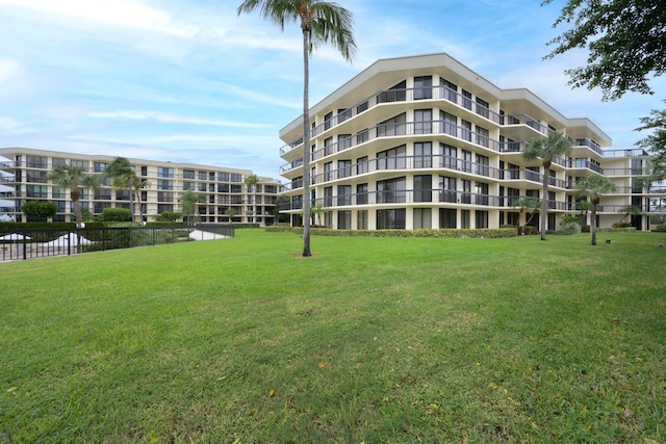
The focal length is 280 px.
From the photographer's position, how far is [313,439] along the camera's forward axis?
2.43 metres

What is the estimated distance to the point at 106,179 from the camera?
60.0m

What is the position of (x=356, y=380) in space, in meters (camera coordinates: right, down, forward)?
(0.27, 1.81, 3.22)

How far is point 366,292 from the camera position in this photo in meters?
6.70

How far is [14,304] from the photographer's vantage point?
6.01m

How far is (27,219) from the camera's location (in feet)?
164

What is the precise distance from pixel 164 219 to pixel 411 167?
58176 millimetres

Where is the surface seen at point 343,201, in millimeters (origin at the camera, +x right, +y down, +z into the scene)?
(1253, -2387, 32188)

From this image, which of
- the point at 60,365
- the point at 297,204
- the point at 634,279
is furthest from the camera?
the point at 297,204

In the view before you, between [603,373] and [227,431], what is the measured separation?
4.17m

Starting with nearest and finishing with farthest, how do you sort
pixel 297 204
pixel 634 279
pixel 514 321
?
pixel 514 321 → pixel 634 279 → pixel 297 204

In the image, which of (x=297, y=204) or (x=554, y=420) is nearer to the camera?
(x=554, y=420)

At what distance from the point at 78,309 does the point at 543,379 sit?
7.85 metres

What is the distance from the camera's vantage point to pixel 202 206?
75.7 metres

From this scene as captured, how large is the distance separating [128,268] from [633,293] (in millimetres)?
14621

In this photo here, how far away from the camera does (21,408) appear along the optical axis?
276cm

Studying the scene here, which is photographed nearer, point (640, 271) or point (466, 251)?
point (640, 271)

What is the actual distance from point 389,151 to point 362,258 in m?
18.6

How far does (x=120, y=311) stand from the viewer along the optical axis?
548cm

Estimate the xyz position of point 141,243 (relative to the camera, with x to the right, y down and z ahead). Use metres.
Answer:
(-13.91, 1.58, 20.33)

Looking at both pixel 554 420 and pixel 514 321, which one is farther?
pixel 514 321

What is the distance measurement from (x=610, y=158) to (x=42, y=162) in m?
108

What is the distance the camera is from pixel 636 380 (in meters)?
3.17
